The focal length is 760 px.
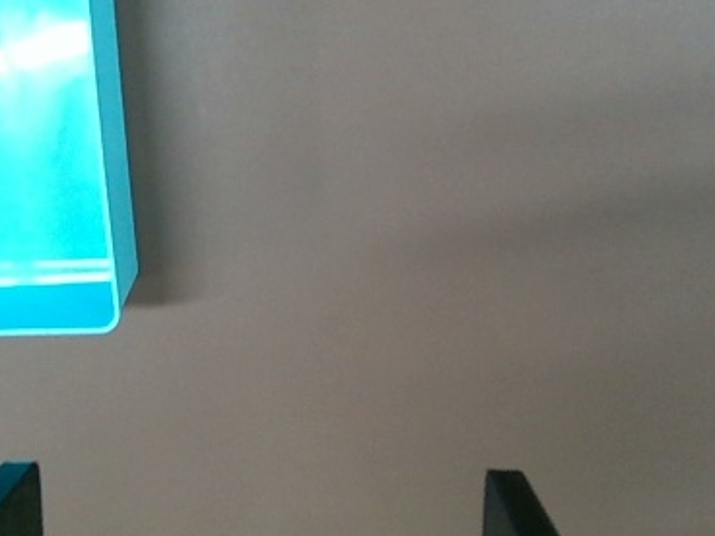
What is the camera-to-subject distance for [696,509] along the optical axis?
2.322ft

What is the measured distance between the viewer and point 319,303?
640 mm

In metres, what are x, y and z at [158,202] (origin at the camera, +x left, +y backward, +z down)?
(0.164, -0.611, -0.054)

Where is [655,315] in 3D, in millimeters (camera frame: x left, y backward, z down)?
(-253, -658, 40)

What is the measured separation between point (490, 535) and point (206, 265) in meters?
0.51

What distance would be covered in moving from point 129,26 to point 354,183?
218mm

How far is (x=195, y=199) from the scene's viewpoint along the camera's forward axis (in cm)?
61.2

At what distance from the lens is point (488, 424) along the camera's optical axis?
2.218 feet

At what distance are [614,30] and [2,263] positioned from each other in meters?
0.54

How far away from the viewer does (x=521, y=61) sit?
0.60m

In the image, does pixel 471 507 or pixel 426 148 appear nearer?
pixel 426 148

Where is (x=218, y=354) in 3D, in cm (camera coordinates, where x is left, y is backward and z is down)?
(12.0, -64.7, 7.4)

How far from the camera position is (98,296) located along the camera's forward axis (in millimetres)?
594

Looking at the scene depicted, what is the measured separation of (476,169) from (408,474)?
277 millimetres

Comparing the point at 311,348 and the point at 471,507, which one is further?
the point at 471,507

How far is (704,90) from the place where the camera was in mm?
611

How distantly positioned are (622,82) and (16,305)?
1.686ft

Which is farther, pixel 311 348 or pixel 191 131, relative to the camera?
pixel 311 348

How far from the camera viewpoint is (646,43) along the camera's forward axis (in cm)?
59.9

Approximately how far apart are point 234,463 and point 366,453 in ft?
0.39

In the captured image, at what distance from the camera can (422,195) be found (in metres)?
0.62

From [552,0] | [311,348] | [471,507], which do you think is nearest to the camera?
[552,0]

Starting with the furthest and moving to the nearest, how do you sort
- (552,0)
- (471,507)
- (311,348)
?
(471,507) > (311,348) > (552,0)
